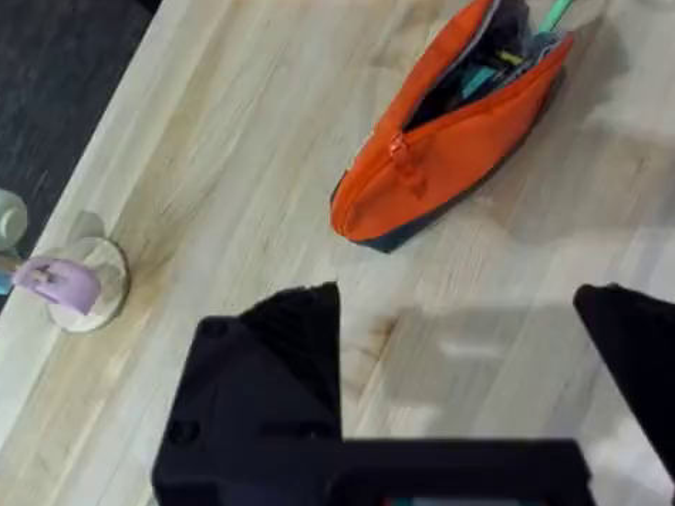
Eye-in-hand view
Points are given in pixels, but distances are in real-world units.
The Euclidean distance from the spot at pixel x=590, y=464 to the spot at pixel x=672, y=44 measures 336 millimetres.
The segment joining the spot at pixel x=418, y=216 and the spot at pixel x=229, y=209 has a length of 194 millimetres.
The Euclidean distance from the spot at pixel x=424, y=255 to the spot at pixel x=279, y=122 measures 199 millimetres.
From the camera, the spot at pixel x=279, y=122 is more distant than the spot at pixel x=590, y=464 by 140 millimetres.
